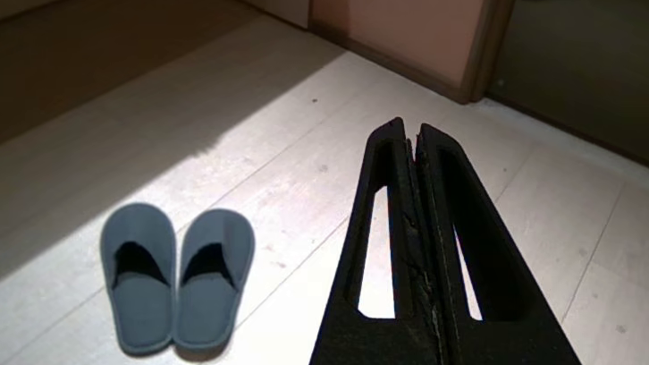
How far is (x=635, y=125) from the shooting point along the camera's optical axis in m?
1.171

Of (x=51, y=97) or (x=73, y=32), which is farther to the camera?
(x=73, y=32)

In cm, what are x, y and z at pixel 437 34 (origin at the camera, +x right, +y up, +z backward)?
(25.9, 33.9, -129.3)

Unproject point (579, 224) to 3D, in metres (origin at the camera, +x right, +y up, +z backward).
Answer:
(0.486, -0.079, -1.067)

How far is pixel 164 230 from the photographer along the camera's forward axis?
95.6 cm

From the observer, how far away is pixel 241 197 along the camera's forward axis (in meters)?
1.051

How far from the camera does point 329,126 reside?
122.2 centimetres

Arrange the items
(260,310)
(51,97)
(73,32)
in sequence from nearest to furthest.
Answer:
(260,310)
(51,97)
(73,32)

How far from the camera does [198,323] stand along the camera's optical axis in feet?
2.754

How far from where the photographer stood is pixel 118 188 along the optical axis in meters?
1.042

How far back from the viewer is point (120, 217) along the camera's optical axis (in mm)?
963

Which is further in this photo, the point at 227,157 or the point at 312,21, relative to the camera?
the point at 312,21

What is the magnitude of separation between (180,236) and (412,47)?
2.342 feet

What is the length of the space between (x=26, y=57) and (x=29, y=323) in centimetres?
70.3

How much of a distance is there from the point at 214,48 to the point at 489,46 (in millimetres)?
647

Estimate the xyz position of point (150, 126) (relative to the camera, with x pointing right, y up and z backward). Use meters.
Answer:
(-0.342, 0.112, -1.169)

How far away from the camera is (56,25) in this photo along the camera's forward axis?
4.612ft

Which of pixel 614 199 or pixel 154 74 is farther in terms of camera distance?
pixel 154 74

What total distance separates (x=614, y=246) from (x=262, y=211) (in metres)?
0.649

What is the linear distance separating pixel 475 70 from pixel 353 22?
33.3cm

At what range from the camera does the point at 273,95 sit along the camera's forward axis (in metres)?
1.285

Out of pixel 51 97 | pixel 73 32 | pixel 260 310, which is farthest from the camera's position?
pixel 73 32

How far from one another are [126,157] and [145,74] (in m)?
0.276
